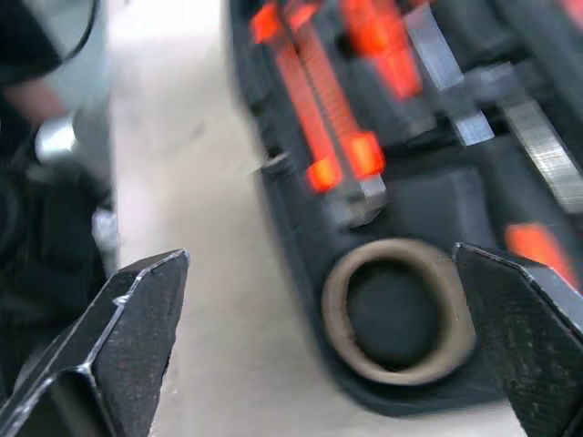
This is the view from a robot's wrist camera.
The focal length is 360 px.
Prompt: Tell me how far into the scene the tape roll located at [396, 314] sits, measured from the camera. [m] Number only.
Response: 0.131

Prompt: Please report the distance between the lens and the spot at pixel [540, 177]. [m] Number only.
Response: 0.148

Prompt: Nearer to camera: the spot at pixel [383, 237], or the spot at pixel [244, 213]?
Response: spot at pixel [383, 237]

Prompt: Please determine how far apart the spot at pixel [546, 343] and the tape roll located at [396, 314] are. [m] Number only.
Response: 0.069

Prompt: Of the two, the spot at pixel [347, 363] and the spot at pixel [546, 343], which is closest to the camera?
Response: spot at pixel [546, 343]

